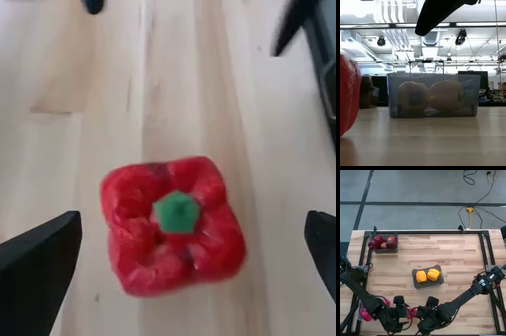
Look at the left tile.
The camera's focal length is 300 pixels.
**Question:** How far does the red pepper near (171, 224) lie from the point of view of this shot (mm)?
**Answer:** About 136 millimeters from the camera.

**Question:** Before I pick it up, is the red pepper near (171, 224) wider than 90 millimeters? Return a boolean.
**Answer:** false

